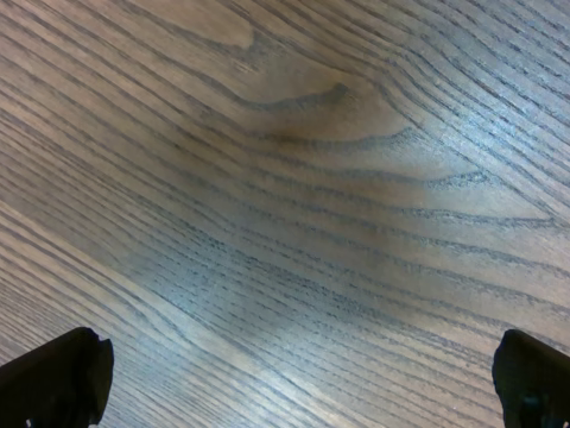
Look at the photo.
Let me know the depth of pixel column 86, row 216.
0.177 m.
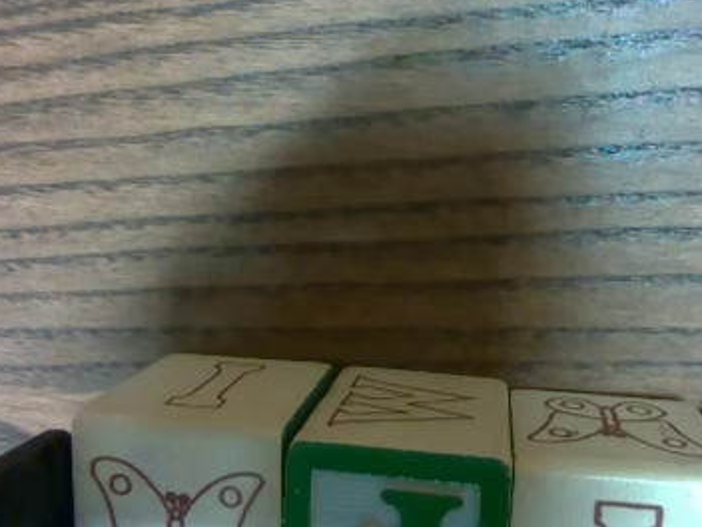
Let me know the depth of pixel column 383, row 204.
0.111 m.
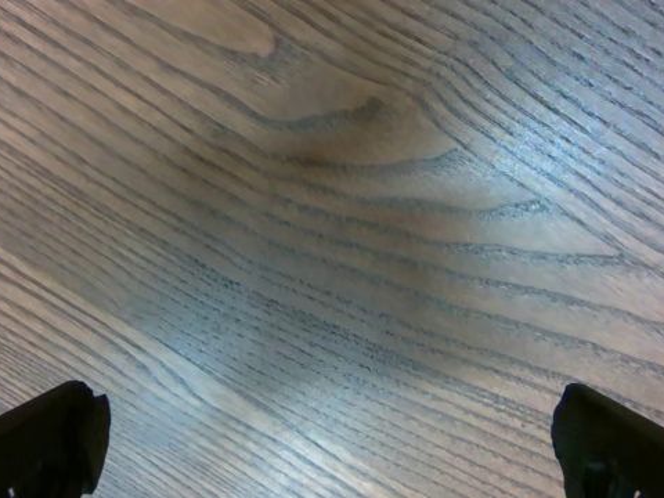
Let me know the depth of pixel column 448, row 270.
0.154 m.
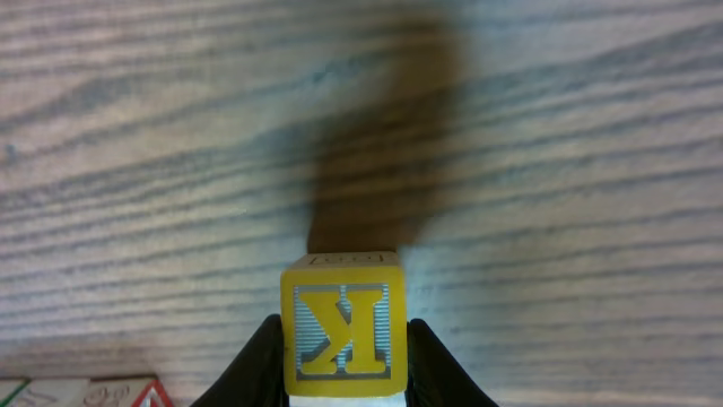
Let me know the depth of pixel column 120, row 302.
0.135 m.
